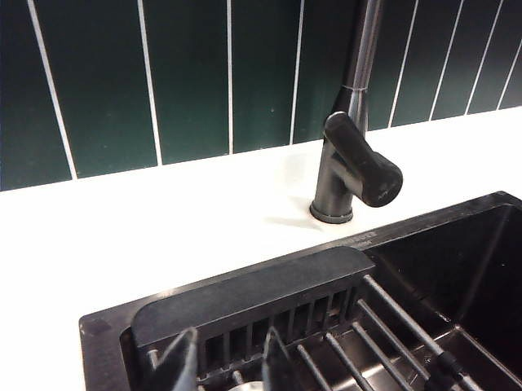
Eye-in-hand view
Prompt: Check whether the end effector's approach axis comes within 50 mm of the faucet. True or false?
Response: False

